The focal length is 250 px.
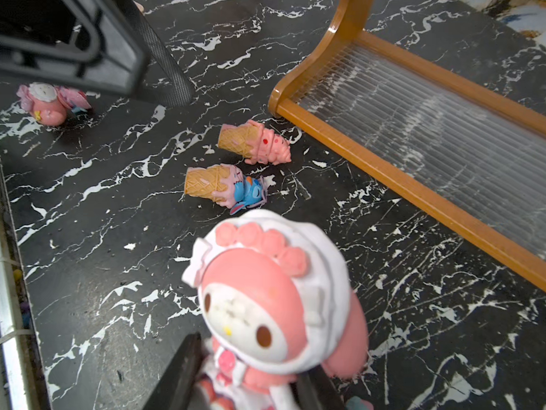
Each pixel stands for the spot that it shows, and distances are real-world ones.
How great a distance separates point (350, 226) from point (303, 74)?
0.539 ft

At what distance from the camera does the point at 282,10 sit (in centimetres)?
40.5

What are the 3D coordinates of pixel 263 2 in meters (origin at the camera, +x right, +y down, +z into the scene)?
(-0.017, -0.310, 0.411)

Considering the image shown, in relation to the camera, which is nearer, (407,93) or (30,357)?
(30,357)

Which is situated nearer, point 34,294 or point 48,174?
point 34,294

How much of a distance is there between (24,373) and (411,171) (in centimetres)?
38.0

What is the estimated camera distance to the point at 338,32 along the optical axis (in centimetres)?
29.6

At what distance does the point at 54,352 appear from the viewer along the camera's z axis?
176mm

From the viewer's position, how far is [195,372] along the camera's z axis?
0.08 meters

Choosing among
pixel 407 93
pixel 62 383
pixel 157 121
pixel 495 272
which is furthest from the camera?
pixel 407 93

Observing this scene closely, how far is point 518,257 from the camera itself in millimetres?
228

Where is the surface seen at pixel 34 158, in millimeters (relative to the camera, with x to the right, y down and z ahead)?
(-258, -47, 245)

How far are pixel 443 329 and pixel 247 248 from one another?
0.22 metres

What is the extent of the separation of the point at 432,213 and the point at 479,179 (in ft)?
0.29

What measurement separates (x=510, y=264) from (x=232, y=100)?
306 mm

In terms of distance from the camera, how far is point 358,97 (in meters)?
0.32

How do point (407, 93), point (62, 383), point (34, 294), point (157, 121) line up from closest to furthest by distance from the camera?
point (62, 383)
point (34, 294)
point (157, 121)
point (407, 93)

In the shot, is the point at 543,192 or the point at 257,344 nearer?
the point at 257,344

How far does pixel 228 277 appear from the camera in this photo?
0.07 metres

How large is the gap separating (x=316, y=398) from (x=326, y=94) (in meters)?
0.31

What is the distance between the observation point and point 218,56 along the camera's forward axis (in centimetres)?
34.2

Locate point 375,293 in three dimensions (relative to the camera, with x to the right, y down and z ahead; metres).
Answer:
(0.085, 0.070, 0.225)

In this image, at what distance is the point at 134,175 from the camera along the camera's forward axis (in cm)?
24.9
